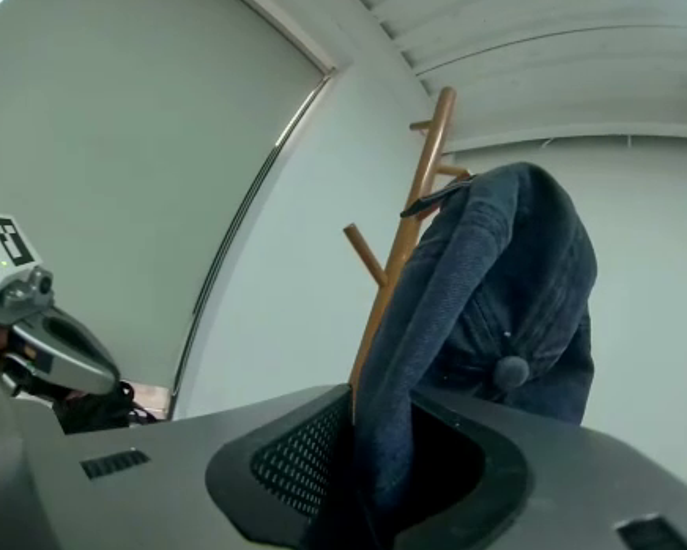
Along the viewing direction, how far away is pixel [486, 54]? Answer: approx. 89.1 cm
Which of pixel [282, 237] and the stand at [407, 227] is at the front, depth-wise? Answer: the stand at [407, 227]
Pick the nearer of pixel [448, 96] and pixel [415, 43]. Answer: pixel [448, 96]
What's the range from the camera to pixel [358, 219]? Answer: approx. 124.1 cm
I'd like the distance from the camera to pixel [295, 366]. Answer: approx. 111.8 cm
